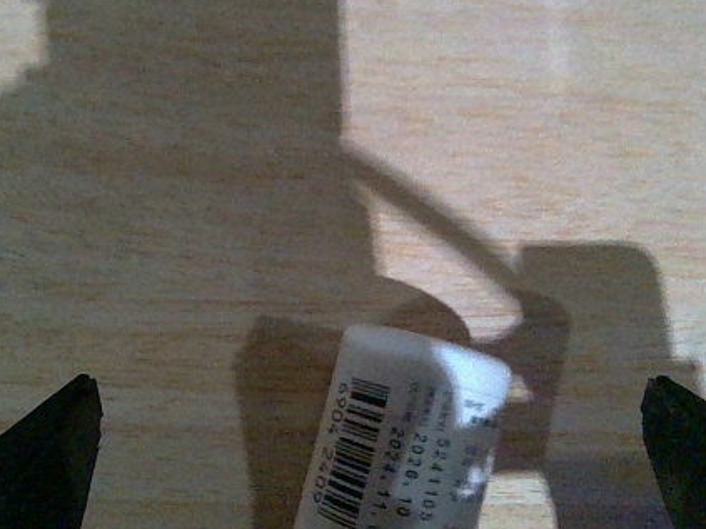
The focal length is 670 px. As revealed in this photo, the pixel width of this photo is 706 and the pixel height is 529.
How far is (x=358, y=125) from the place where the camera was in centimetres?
13.5

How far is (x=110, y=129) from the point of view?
0.427ft

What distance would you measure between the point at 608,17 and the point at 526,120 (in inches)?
1.18

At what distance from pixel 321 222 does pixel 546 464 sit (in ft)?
0.207

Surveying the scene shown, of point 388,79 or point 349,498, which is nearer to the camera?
point 349,498

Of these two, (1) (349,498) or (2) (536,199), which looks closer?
(1) (349,498)

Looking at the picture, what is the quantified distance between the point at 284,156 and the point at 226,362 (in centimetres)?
4.2

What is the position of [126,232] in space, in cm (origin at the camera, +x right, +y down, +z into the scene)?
(-4.4, -0.6, 12.7)

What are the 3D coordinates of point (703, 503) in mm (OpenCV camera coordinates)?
(47, 32, 91)

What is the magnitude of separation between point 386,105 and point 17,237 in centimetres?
7.8

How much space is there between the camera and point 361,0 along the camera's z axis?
0.139 meters

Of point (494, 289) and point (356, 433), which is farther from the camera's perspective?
point (494, 289)

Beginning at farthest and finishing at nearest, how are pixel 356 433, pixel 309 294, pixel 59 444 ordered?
pixel 309 294 > pixel 356 433 > pixel 59 444

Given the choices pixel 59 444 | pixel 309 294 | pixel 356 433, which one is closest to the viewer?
pixel 59 444

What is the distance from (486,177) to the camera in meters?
0.136

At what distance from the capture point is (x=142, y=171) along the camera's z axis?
0.129m

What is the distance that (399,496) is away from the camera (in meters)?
0.100

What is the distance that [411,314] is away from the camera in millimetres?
130

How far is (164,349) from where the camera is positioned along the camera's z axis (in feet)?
0.409

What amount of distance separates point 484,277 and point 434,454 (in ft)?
0.142

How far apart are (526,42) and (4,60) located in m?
0.108

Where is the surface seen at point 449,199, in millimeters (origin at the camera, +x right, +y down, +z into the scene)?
(19, -13, 135)

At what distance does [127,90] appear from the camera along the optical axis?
13.2 cm
